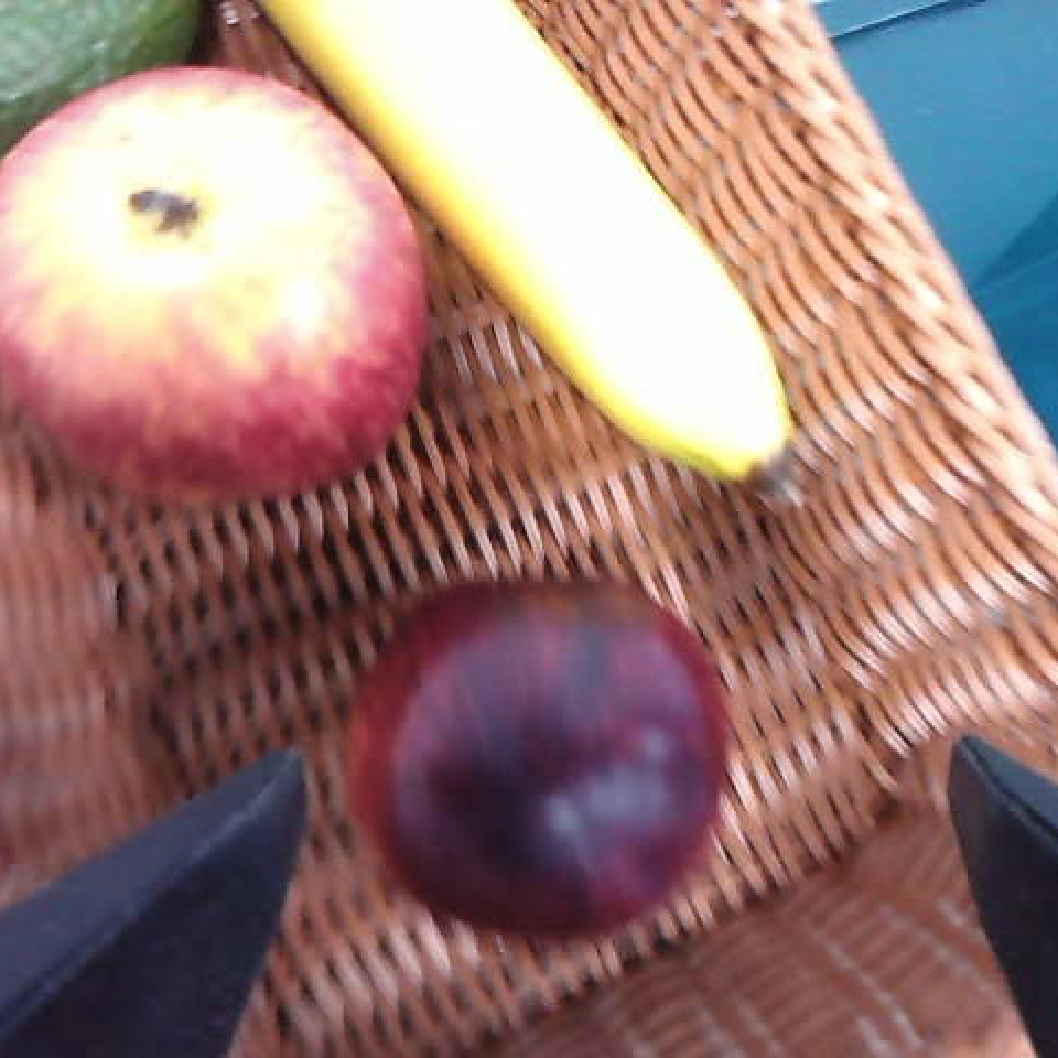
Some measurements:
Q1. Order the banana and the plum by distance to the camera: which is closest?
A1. The plum

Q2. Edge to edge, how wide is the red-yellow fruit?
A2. Approx. 2.6 inches

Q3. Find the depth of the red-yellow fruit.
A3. Approx. 5.8 inches

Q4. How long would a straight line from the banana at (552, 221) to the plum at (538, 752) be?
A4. Approx. 3.9 inches

